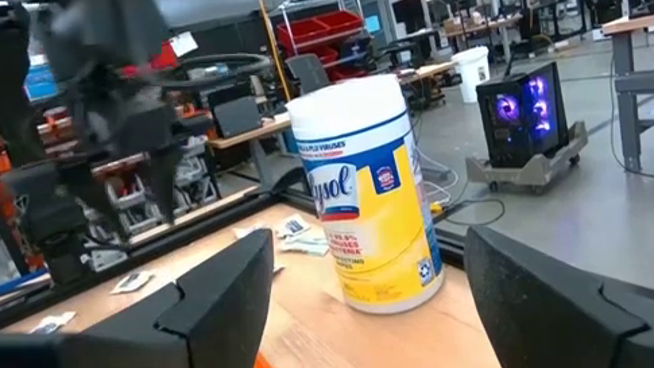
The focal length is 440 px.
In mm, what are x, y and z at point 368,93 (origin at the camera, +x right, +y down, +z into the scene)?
(34, -74, 354)

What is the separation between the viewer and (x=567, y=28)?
4.780 metres

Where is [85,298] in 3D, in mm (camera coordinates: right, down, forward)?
(-367, 174, 665)

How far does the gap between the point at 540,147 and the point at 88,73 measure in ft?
8.135

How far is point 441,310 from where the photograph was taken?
0.413 m

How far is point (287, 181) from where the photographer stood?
2.822 ft

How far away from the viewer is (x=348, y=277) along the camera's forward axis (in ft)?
1.407

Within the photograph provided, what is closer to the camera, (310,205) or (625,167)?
(310,205)

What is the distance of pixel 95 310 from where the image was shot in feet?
2.029

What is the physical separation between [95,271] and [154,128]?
46.3cm

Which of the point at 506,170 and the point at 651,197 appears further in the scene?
the point at 506,170

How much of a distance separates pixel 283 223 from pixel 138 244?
10.53 inches

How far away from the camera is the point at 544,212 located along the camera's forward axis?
218.0 centimetres

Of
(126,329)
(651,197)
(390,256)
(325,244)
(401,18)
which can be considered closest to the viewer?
(126,329)

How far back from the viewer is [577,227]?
197.7 centimetres

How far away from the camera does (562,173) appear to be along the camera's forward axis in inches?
99.76

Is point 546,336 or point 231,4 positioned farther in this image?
point 231,4

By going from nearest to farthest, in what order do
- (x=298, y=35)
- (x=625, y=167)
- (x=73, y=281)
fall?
(x=73, y=281) < (x=625, y=167) < (x=298, y=35)

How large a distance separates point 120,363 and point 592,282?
0.237 ft

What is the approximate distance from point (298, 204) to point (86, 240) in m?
0.350

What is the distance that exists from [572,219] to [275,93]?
2.489 metres

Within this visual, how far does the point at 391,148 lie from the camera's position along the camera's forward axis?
14.56 inches

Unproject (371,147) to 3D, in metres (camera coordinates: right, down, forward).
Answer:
(0.037, -0.030, 0.362)
